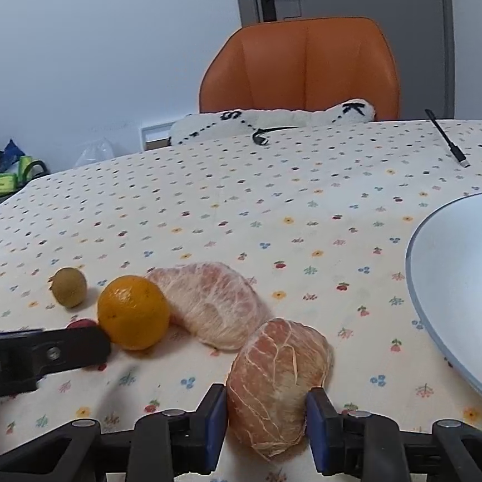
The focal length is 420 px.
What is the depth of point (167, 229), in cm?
32.9
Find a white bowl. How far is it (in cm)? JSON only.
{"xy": [479, 259], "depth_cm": 21.8}
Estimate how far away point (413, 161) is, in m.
0.379
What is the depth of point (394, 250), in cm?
26.5
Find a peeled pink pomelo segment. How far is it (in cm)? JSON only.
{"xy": [287, 357], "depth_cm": 14.3}
